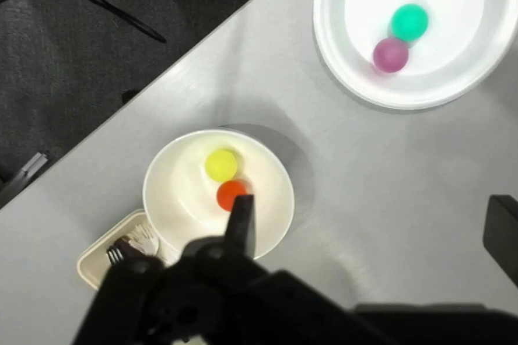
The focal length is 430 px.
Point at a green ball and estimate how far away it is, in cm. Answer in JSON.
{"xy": [409, 24], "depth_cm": 45.4}
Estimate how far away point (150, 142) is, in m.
0.55
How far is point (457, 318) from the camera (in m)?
0.09
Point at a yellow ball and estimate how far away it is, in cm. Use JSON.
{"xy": [220, 161], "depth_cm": 51.7}
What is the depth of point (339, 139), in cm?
54.3
